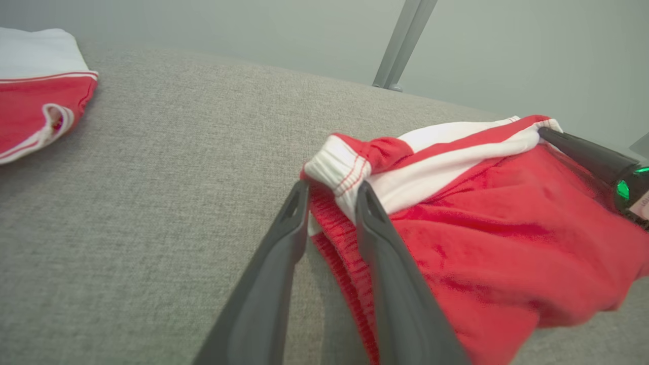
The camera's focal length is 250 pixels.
Does the spot at pixel [332, 122] lie beyond 500mm of the camera? Answer yes or no. -> no
Does the spot at pixel [575, 82] lie beyond 1300mm of the camera? Answer yes or no. -> no
Does the spot at pixel [455, 171] lie beyond 190mm of the camera? Answer yes or no. -> no
Does the spot at pixel [488, 212] lie beyond 60mm of the camera? Answer yes or no. -> yes
Does the spot at pixel [108, 241] lie beyond 200mm of the camera? Answer yes or no. -> no
Does the spot at pixel [387, 266] lie beyond 36mm of the camera? Answer yes or no. -> yes
Estimate the real-world distance between the spot at pixel [112, 282] and the spot at pixel [387, 266]. -> around 103mm
Distance between the spot at pixel [488, 212] and the spot at pixel [108, 241] please -> around 173mm
